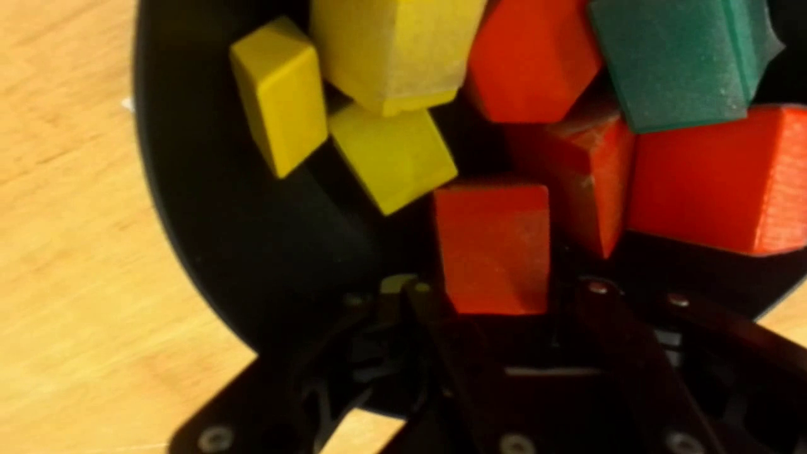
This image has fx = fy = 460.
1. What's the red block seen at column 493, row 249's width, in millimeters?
32 millimeters
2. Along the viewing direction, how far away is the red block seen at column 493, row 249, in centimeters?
13.6 centimeters
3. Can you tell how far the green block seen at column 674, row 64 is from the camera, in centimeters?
10.4 centimeters
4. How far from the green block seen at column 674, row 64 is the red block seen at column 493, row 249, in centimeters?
6.4 centimeters
